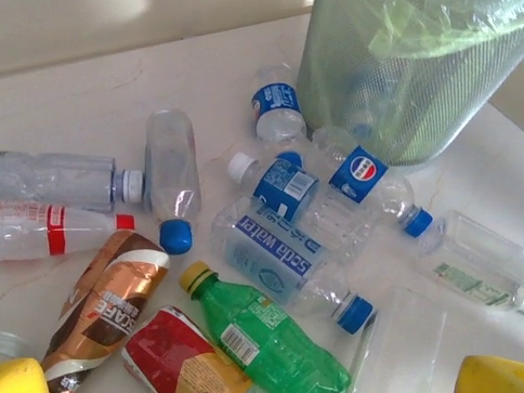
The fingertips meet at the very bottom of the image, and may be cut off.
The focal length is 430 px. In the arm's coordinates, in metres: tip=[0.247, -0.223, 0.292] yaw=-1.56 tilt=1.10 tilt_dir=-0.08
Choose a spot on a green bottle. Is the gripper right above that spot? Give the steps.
Green bottle: pixel (303, 378)
Where the gripper would land: below the image
Error right in the image ≈ 0.079 m
Error up in the image ≈ 0.068 m
Image right, in the arm's axes = (cos(yaw), sin(yaw)) = (cos(-1.56), sin(-1.56)) = (0.011, -1.000)
Image up, in the arm's axes = (-sin(yaw), cos(yaw)) = (1.000, 0.011)
Move = error right × image right + error up × image up = 0.079 × (0.011, -1.000) + 0.068 × (1.000, 0.011) = (0.069, -0.078) m
Goal = tip + move = (0.247, -0.223) + (0.069, -0.078) = (0.316, -0.301) m
Distance to move = √(0.069² + (-0.078)²) = 0.104 m
Lined up (within 0.02 m)? 0.104 ≥ 0.02, so no
